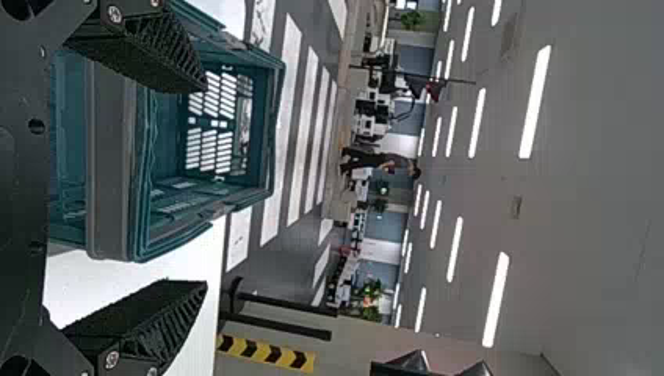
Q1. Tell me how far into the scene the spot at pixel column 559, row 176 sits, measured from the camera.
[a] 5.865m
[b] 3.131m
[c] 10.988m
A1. b

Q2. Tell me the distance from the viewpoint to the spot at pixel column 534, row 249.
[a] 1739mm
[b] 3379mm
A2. b

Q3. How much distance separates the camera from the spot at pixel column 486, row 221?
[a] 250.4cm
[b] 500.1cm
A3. b

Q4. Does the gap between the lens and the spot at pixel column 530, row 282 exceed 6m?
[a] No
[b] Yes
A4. a

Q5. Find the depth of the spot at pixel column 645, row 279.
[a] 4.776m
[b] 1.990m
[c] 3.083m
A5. b

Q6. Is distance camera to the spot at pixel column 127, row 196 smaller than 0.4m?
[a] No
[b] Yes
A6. b

